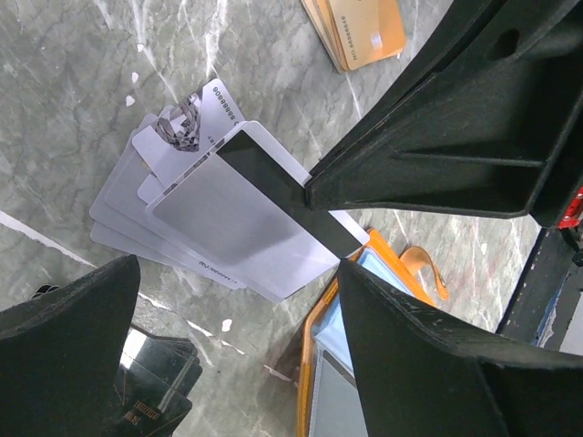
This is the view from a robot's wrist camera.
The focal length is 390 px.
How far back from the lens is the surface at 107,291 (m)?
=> 0.111 meters.
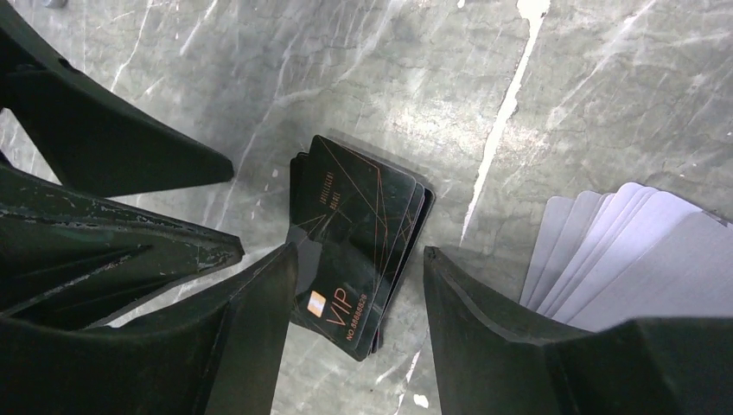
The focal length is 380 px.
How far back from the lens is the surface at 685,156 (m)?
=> 0.108 meters.
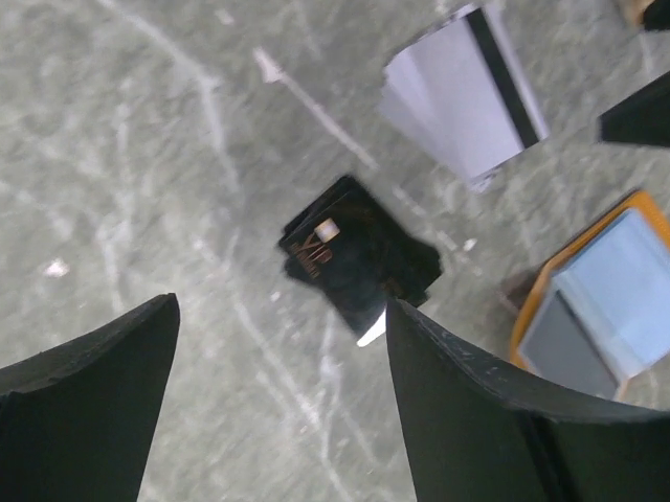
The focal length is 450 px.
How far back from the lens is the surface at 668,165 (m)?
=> 0.302 meters.
